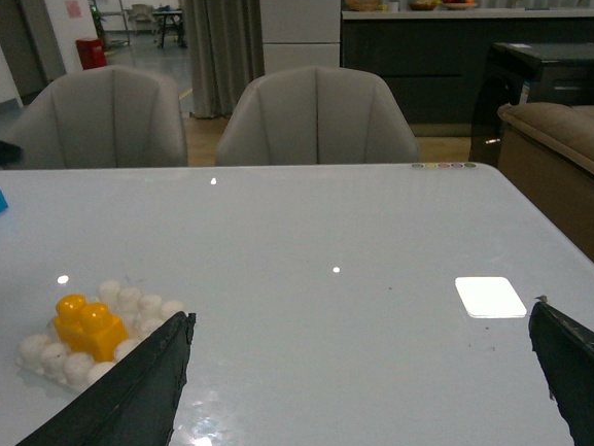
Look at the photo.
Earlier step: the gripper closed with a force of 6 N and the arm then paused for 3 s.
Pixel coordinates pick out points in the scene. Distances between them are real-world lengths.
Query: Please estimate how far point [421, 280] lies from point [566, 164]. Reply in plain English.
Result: Straight-line distance, point [421, 280] to point [566, 164]: 38.7 inches.
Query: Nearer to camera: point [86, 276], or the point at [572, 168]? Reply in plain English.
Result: Out of point [86, 276] and the point at [572, 168], closest to the camera is point [86, 276].
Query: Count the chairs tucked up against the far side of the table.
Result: There are two chairs at the far side of the table.
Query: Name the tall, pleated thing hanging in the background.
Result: It is a grey-brown curtain.
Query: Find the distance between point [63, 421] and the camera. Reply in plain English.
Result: Point [63, 421] has a depth from the camera of 2.7 inches.
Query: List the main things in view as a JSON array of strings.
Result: ["table", "chairs", "yellow block", "white bumpy object", "white square", "black gripper fingers", "curtain", "cabinets", "brown cushion", "red bin"]
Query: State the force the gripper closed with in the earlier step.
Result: The gripper closed with a force of 6 N.
